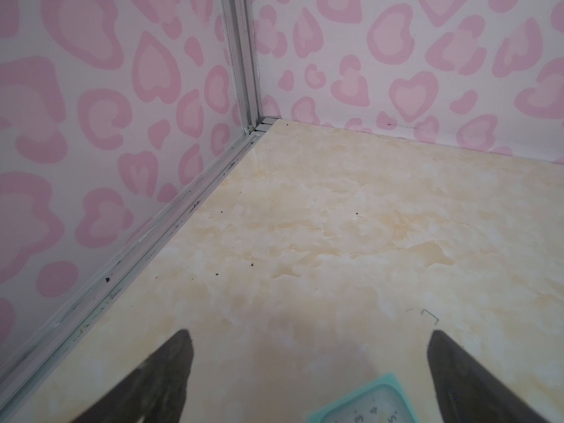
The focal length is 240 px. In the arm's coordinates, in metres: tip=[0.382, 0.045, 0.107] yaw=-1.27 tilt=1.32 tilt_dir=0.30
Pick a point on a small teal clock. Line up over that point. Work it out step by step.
Small teal clock: pixel (378, 403)
Spot straight below the gripper: (304, 410)
Gap right in the picture ~ 0.042 m
Gap up in the picture ~ -0.003 m
Picture right, in the arm's axes = (cos(yaw), sin(yaw)) = (cos(-1.27), sin(-1.27)) = (0.296, -0.955)
Picture up, in the arm's axes = (-sin(yaw), cos(yaw)) = (0.955, 0.296)
Move = gap right * picture right + gap up * picture up = 0.042 * (0.296, -0.955) + (-0.003) * (0.955, 0.296) = (0.010, -0.041) m
Target = tip + move = (0.382, 0.045) + (0.010, -0.041) = (0.392, 0.004) m
Length of the move = sqrt(0.010**2 + (-0.041)**2) = 0.042 m
Lined up to begin with (within 0.02 m)? 0.042 >= 0.02, so no
